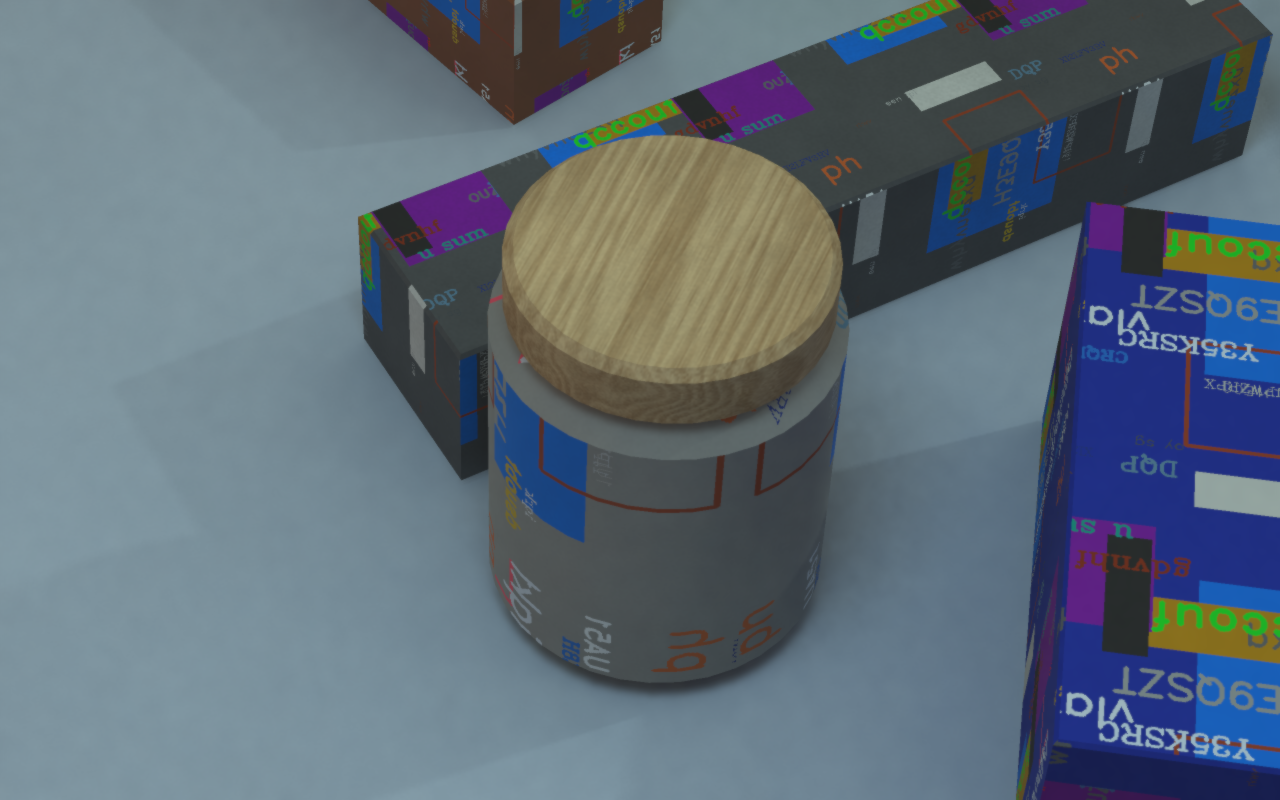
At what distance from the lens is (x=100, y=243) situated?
2.292ft

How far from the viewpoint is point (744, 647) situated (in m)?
0.62

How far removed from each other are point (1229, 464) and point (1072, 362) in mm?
42

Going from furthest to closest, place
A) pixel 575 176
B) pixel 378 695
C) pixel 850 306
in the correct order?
pixel 850 306
pixel 378 695
pixel 575 176

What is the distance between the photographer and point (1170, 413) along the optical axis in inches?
23.06

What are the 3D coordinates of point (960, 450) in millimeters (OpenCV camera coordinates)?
(69, 11, 668)

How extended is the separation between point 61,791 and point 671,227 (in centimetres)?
16.3

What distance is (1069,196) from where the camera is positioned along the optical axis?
702 mm

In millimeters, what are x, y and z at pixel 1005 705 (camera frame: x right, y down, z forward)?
(73, 61, 624)

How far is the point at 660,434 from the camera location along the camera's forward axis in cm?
56.5

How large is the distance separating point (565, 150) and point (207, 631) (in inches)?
5.07

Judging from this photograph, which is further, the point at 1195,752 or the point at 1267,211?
the point at 1267,211

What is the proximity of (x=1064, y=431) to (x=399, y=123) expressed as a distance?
0.20m

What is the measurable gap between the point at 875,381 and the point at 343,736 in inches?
5.76

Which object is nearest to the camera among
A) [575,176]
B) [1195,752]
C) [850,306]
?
[1195,752]

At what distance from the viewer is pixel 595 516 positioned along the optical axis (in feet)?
1.91

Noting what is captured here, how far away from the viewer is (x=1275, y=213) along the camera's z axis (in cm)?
71.7

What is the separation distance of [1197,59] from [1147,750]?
0.21 m

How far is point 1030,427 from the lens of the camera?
672mm

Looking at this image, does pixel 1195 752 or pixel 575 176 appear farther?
pixel 575 176

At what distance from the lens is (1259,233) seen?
0.62 m

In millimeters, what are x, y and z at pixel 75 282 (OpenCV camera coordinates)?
(-126, -26, 691)
